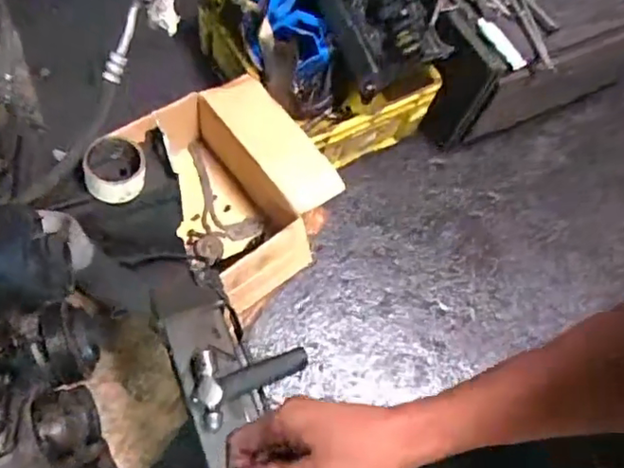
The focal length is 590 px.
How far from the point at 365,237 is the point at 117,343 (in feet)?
2.20

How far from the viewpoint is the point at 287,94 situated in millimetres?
1590

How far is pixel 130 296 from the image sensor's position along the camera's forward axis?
1.04m

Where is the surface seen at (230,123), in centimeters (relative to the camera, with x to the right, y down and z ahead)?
(-18.8, -25.3, 134.4)

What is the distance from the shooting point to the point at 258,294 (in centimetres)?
129.1

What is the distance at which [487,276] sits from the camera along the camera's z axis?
152.0 centimetres

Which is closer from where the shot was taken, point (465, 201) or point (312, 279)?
point (312, 279)

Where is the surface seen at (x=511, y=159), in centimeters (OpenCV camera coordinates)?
(52.2, -19.6, 164.0)

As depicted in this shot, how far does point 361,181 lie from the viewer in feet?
5.22

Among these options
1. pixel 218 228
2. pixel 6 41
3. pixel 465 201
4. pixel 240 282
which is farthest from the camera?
pixel 465 201

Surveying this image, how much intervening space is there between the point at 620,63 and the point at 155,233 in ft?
4.28

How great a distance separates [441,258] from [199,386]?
865mm

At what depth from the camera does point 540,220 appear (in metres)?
1.61

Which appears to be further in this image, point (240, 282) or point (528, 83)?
point (528, 83)

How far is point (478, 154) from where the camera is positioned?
165.1 cm

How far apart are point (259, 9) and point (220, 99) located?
234 mm

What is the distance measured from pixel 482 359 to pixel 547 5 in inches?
35.43

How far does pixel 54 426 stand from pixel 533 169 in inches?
54.77

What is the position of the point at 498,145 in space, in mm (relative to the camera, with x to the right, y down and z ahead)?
(490, -235, 1644)

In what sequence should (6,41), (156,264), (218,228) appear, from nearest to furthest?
(6,41)
(156,264)
(218,228)

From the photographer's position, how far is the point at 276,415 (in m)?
0.41

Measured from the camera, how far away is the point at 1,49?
845mm

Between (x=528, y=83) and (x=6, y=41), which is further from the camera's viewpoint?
(x=528, y=83)
